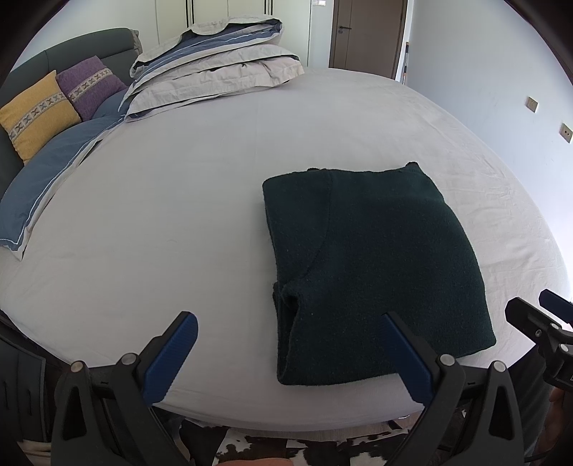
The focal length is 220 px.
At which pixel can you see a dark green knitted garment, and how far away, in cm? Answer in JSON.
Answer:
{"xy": [372, 258], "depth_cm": 19.9}

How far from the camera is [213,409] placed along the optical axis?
0.14m

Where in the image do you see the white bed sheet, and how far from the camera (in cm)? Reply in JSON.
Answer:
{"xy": [179, 201], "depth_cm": 29.1}

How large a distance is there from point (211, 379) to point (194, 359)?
0.082 feet

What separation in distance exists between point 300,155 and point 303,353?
1.054ft

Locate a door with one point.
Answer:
[365,36]

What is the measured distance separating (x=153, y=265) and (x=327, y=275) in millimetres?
199

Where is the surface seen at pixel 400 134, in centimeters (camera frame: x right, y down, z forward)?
(29.3, -28.4, 45.1)

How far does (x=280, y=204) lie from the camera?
0.809 ft

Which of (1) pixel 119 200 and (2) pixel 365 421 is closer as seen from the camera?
(2) pixel 365 421

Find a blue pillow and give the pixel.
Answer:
(47, 179)

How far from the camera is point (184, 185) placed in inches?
12.34

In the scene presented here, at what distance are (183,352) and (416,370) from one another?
0.349 ft

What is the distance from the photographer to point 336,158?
1.182 feet

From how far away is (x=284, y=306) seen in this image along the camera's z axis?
7.06 inches

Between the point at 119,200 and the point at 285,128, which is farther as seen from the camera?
the point at 285,128

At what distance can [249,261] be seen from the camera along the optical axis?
23.3 cm

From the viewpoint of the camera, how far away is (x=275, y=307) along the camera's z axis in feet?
0.67

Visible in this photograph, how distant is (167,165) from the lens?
0.35 metres

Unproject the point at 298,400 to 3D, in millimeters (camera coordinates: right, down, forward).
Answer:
(10, 132, 152)

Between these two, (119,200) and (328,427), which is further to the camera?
(119,200)
